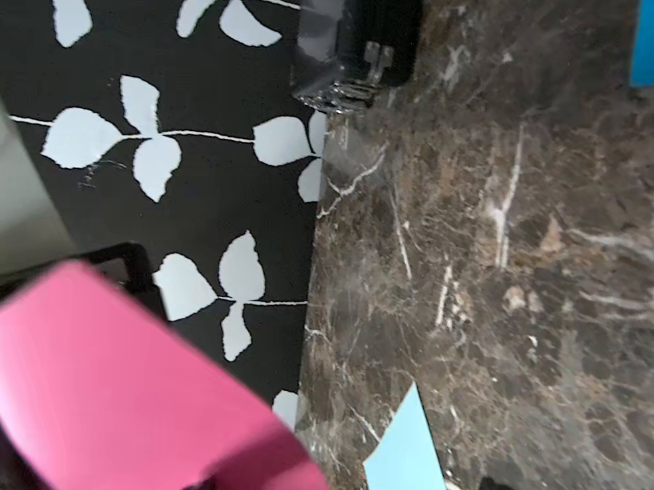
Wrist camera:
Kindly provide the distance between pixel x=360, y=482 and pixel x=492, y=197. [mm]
284
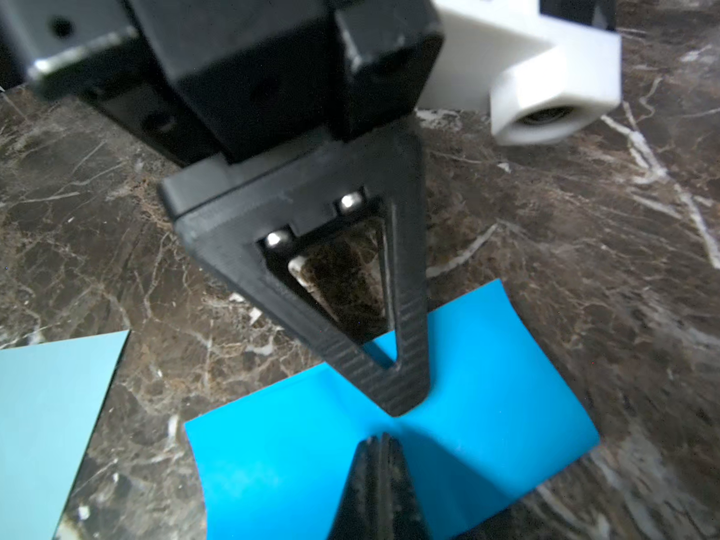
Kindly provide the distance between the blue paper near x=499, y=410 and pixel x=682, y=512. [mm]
54
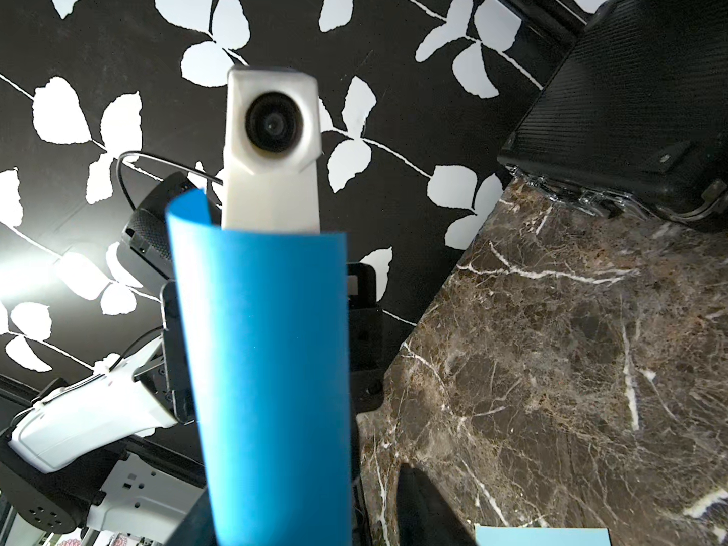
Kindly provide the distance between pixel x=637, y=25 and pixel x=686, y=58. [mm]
104
